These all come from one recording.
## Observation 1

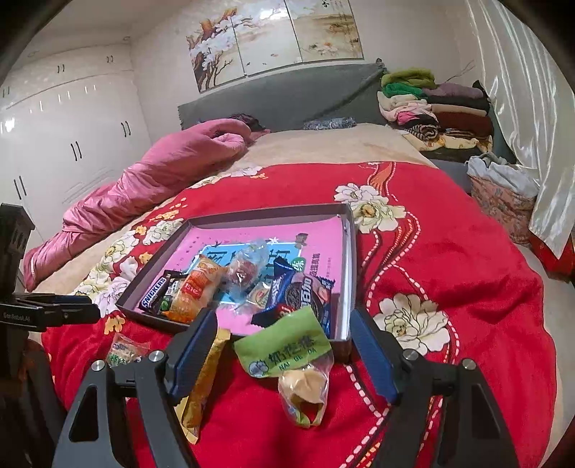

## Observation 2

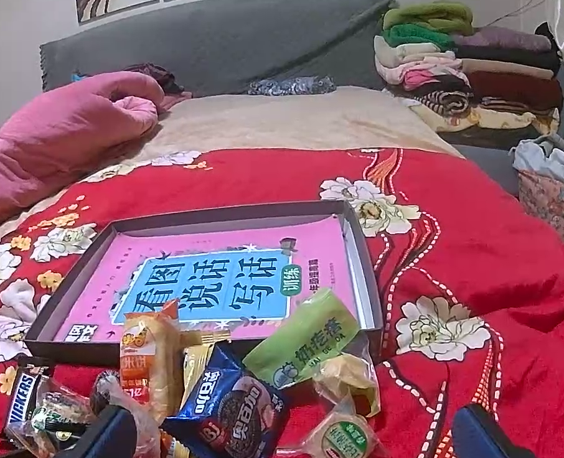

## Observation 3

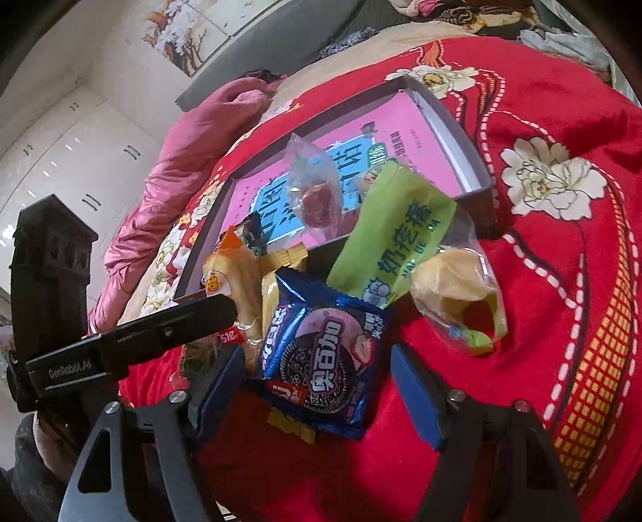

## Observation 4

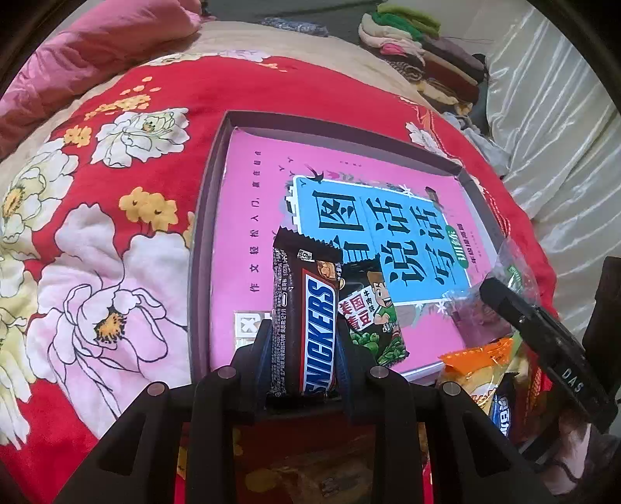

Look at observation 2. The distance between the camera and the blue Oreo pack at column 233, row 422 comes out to 19.6 cm.
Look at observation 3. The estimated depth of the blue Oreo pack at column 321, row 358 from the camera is 10.7 cm.
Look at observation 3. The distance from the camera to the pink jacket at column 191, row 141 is 64.1 cm.
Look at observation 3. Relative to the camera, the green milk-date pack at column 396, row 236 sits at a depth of 10.7 cm.
